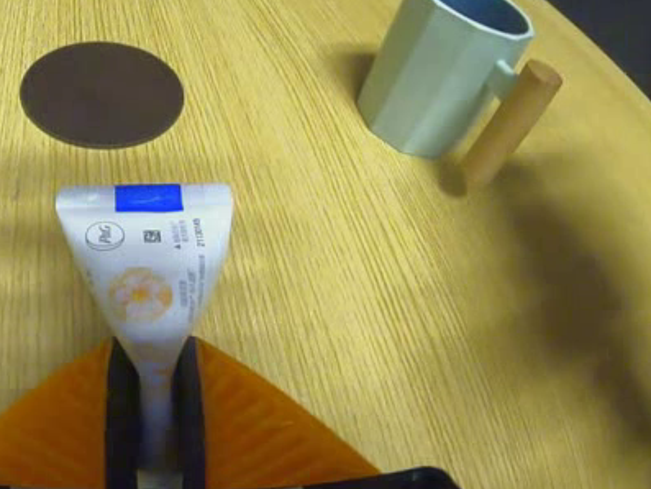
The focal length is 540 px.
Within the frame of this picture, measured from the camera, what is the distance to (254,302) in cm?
22.7

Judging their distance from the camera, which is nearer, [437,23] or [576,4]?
[437,23]

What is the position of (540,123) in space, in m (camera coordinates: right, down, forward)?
(0.188, -0.100, 0.412)

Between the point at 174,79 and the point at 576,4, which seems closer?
the point at 174,79

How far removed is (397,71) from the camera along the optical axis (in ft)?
0.936

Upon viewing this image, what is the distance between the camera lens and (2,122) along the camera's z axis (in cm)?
22.4

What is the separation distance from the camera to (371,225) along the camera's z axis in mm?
277

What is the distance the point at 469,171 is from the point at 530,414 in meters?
0.153

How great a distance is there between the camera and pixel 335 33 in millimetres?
379

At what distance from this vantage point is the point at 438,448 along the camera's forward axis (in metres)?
0.219

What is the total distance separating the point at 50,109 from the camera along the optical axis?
0.777 feet

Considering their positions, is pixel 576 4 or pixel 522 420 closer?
pixel 522 420

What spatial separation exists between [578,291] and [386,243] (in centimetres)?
14.3

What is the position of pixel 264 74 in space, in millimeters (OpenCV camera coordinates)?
(-36, -123, 319)

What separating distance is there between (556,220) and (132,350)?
0.984 ft

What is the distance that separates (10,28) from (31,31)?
0.016 meters

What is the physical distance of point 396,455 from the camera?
210mm
